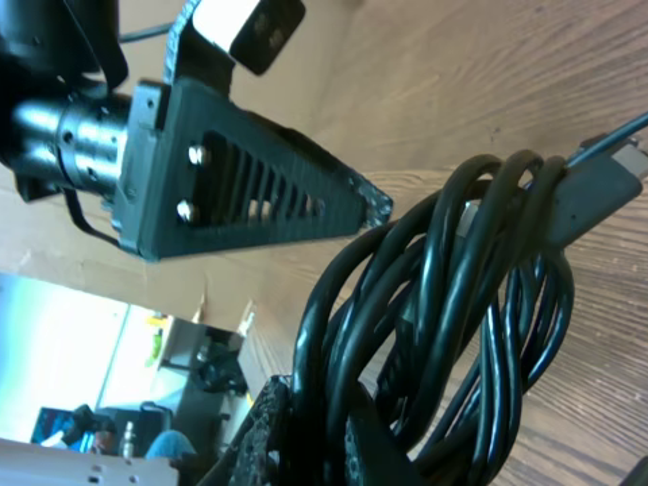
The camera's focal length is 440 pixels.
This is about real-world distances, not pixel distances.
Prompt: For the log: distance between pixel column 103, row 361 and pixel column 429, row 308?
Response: Roughly 157.3 inches in a straight line.

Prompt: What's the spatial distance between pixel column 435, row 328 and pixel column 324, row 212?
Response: approx 3.1 inches

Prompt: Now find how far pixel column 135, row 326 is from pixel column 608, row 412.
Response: I'd say 149.4 inches.

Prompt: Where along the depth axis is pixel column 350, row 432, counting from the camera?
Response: 2.8 inches, roughly.

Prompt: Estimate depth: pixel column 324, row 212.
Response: Estimated at 6.3 inches.

